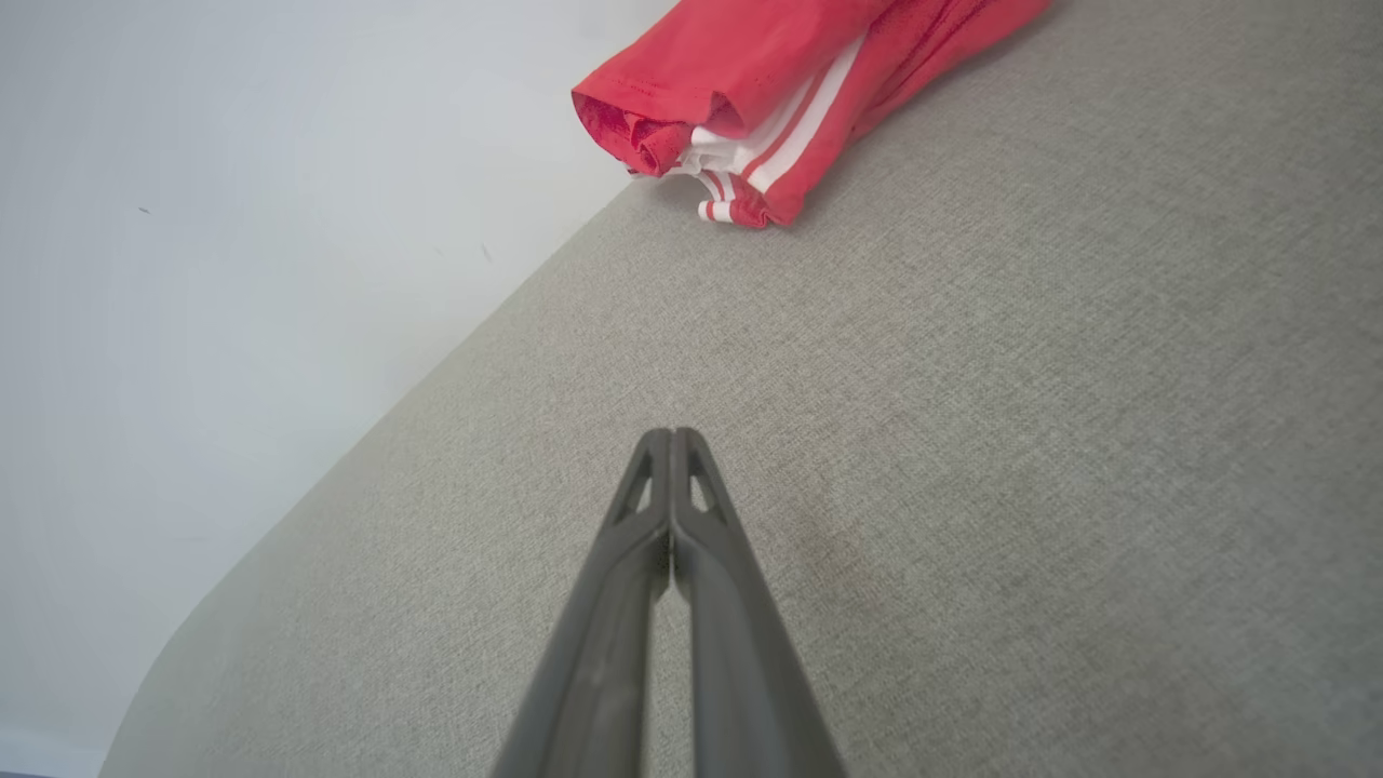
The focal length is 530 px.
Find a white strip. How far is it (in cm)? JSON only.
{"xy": [784, 158], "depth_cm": 19.4}
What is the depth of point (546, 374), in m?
0.264
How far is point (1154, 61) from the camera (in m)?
0.166
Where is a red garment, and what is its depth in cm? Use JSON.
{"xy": [737, 98], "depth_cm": 17.8}
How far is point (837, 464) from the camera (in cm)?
14.9
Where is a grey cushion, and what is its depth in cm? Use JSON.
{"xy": [1020, 376], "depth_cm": 13.4}
